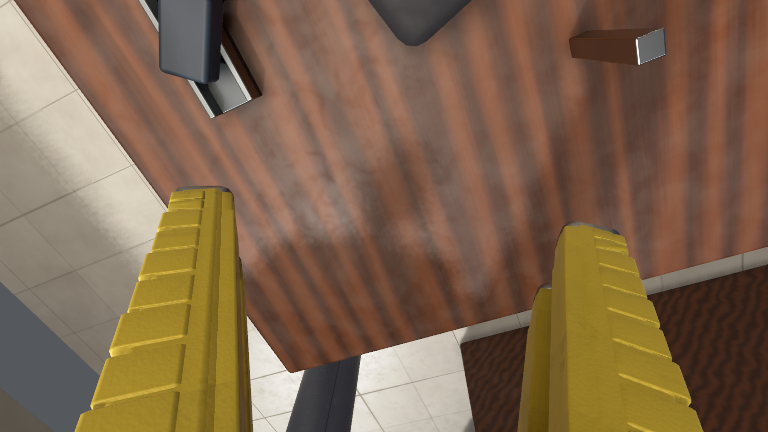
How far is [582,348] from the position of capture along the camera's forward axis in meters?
0.081

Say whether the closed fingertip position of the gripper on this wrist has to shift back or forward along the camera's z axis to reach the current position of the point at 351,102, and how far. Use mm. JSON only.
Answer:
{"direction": "forward", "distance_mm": 293}

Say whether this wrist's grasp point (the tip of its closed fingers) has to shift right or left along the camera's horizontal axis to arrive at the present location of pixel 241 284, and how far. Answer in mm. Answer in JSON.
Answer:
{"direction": "left", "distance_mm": 57}

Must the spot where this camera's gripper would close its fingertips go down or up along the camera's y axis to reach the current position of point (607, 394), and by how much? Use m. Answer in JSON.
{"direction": "down", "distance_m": 0.021}

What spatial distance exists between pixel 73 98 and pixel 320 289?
1360 mm

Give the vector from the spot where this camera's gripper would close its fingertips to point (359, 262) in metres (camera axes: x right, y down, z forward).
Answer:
(-0.041, 0.057, 0.397)

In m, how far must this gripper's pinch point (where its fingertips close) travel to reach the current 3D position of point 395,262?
0.398

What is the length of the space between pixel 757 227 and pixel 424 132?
470 mm

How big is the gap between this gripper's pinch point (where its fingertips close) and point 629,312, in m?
0.081

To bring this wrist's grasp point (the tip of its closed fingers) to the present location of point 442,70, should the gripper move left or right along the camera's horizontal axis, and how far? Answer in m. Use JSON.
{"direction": "right", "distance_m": 0.064}

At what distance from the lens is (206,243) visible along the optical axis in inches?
3.93

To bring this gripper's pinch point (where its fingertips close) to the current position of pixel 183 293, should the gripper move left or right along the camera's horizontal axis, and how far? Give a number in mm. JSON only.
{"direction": "left", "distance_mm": 50}

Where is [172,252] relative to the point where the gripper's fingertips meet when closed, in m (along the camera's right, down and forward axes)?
(-0.060, -0.004, -0.052)

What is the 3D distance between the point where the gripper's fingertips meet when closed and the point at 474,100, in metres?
0.339

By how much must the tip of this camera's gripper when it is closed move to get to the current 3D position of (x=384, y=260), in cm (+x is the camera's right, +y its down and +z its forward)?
(-0.3, 5.3, 39.3)

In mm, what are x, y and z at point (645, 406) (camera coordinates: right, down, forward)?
(49, 36, 68)

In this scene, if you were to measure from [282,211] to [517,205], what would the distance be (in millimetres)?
328

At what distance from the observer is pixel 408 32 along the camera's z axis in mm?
356

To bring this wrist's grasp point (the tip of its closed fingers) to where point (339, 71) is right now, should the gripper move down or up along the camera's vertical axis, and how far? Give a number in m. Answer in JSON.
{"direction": "up", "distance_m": 0.185}

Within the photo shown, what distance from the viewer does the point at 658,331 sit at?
8.6 cm
